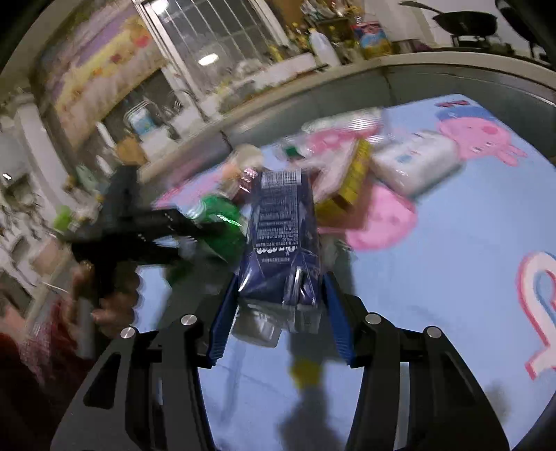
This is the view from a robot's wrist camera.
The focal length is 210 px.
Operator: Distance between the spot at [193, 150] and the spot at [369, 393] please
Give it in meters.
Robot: Approx. 0.916 m.
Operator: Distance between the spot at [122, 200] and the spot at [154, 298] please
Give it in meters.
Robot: Approx. 0.189 m.
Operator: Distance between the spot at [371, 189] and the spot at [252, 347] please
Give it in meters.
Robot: Approx. 0.217 m.
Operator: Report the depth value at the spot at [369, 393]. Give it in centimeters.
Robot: Approx. 4.2 cm.
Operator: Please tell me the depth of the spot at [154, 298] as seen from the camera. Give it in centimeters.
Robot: Approx. 28.5 cm.
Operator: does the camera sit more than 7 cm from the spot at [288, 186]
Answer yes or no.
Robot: Yes.
